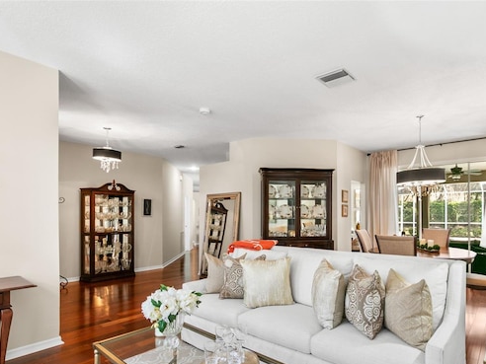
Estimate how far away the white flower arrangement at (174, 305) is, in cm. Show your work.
Edges: (155, 330), (200, 293)
Real span ≈ 35.0 cm
Span in the image = √((200 − 155)² + (330 − 293)²) = 58 px
Focal length ≈ 300 px
Distance from the camera = focal length × real span / span in the image = 300 × 35.0 / 58 = 181.0 cm
